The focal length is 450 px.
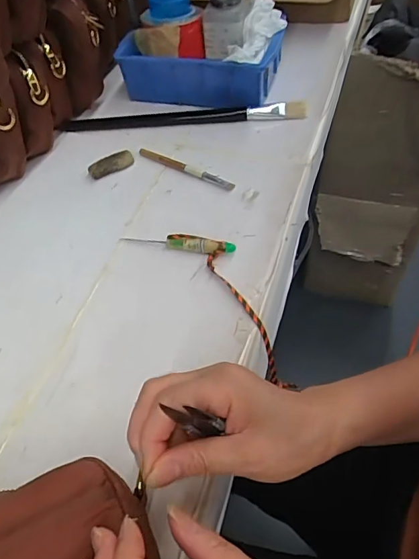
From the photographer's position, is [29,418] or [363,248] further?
[363,248]

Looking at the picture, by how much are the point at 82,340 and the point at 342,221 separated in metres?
0.795

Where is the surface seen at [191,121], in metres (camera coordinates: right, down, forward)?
(-0.023, -0.199, 0.573)

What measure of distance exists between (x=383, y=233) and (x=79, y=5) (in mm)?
782

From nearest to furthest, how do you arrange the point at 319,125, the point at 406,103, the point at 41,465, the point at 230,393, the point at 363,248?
1. the point at 230,393
2. the point at 41,465
3. the point at 319,125
4. the point at 406,103
5. the point at 363,248

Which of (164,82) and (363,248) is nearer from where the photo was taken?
(164,82)

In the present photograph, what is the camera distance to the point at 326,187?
982 millimetres

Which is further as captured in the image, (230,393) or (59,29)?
(59,29)

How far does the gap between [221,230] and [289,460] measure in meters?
0.252

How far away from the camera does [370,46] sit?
0.928m

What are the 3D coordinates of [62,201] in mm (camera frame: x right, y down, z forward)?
(-163, -86, 512)

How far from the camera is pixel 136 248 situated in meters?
0.454

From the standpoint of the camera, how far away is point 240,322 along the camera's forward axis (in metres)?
0.390

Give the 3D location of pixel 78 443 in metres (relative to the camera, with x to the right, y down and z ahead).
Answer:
(-0.097, 0.122, 0.338)

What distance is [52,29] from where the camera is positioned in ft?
1.717

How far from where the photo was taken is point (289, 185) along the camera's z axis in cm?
48.6

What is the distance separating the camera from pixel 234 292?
1.321 ft

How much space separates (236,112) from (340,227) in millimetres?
566

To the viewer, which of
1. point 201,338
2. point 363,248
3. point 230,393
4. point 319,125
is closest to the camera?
point 230,393

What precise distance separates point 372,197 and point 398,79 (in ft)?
0.924

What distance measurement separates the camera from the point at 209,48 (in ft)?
1.996

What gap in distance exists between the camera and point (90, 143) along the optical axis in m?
0.576

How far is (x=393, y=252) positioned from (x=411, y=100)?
1.211 ft
